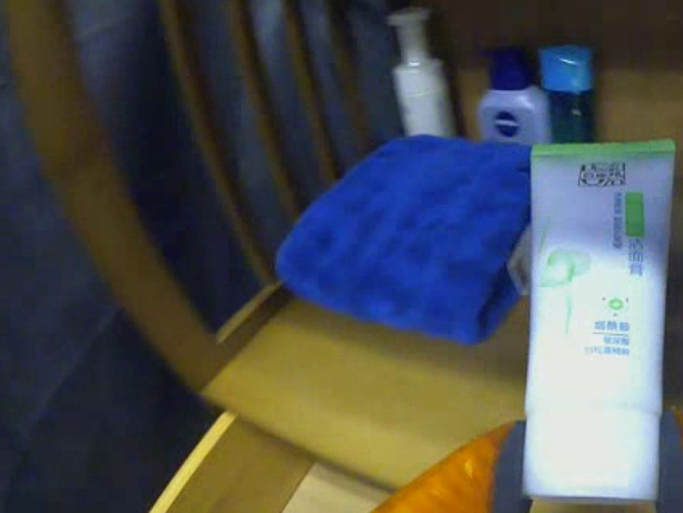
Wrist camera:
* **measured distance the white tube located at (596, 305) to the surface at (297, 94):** 33 cm
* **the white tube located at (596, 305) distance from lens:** 12 cm
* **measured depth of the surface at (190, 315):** 35 cm
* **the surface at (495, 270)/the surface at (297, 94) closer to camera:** the surface at (495, 270)
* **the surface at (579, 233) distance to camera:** 12 cm
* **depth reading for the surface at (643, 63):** 34 cm
